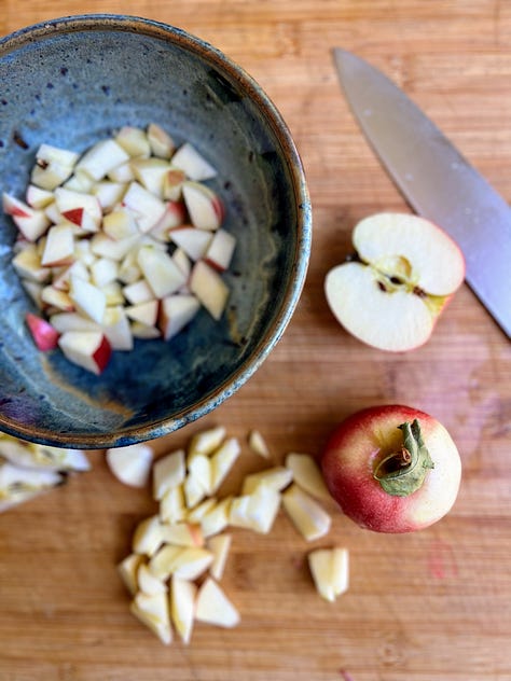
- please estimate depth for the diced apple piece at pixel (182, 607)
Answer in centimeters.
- about 58.5 centimeters
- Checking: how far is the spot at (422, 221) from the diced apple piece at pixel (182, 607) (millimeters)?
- about 243 millimeters
